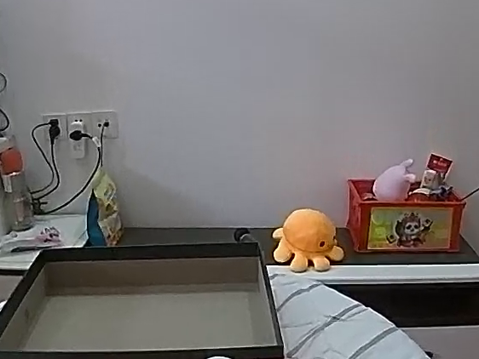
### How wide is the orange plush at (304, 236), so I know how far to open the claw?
15.2 cm

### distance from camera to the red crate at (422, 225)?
144.1 cm

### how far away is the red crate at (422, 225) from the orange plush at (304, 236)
35.9 cm

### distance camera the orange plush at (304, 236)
138.6 cm

